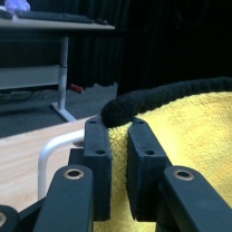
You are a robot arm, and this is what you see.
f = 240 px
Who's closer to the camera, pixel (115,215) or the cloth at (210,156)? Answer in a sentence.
Pixel (115,215) is nearer.
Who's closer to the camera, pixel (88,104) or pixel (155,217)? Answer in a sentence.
Pixel (155,217) is nearer.
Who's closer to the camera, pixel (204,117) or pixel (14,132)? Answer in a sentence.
Pixel (204,117) is nearer.
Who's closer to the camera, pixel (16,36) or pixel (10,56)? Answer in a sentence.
Pixel (16,36) is nearer.
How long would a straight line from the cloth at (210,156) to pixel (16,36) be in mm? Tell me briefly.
Roughly 1066 millimetres in a straight line.
